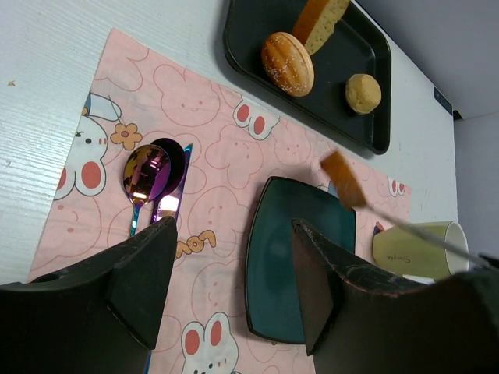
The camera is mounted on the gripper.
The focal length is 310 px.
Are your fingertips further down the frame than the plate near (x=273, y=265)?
No.

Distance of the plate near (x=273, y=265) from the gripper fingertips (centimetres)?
From the fingertips, the distance to the plate near (x=273, y=265) comes to 20.5 cm.

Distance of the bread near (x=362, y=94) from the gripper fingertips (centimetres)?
From the fingertips, the distance to the bread near (x=362, y=94) comes to 40.3 cm.

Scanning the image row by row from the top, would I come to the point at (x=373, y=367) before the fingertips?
No.

